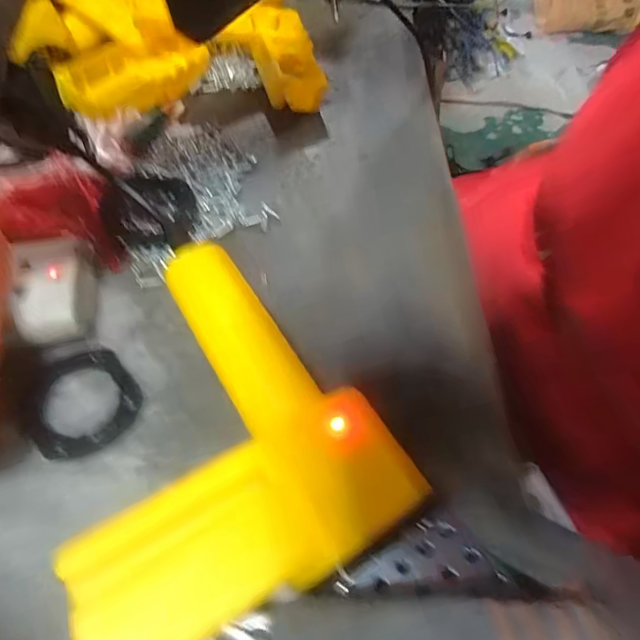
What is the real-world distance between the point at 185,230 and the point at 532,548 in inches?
9.64

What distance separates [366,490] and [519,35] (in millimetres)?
2445

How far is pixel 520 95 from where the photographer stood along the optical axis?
1.749 m

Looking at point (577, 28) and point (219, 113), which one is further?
point (577, 28)

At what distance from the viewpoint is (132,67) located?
355 mm

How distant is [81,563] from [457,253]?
10.18 inches

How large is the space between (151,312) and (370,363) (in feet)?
0.426

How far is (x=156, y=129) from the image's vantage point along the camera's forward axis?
323mm

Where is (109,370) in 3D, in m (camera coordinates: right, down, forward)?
(-0.110, 0.026, 0.231)

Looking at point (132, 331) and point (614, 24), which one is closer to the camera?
point (132, 331)

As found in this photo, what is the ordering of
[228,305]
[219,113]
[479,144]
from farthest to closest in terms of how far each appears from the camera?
[479,144] > [219,113] > [228,305]

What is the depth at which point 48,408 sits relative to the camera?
0.719ft

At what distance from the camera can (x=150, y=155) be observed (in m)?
0.306

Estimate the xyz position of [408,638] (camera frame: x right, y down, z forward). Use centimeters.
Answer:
(2.4, 8.8, 12.2)

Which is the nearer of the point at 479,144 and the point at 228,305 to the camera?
the point at 228,305

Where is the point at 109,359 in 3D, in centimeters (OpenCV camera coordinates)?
(-11.2, 2.1, 23.5)

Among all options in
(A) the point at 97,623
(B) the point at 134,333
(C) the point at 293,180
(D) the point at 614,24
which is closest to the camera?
(A) the point at 97,623

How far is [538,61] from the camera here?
6.135ft

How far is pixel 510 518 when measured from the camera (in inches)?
6.56

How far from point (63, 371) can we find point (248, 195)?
0.535ft

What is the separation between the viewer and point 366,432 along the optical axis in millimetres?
160

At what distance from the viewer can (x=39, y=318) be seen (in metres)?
0.222

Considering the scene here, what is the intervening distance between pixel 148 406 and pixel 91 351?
4.8 cm
